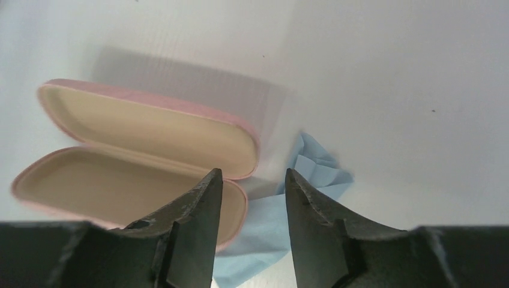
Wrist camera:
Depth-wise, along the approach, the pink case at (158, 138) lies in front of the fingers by 4 cm.
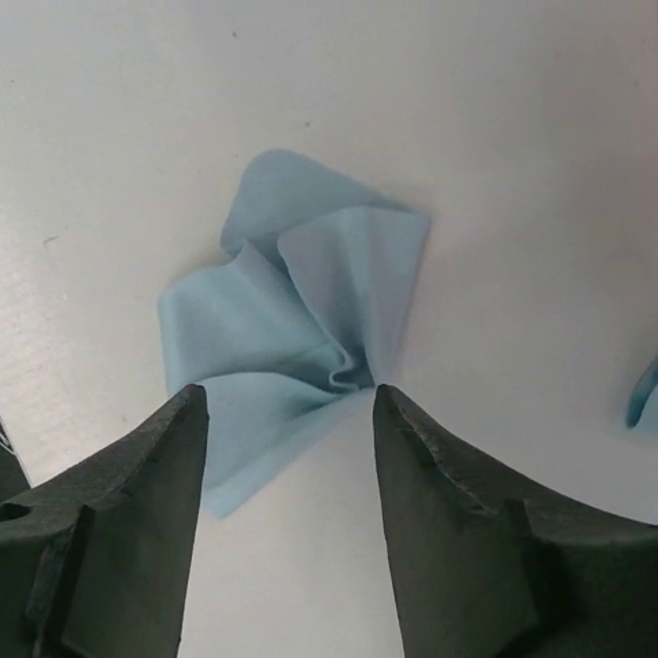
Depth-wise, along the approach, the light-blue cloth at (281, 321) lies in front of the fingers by 5 cm.
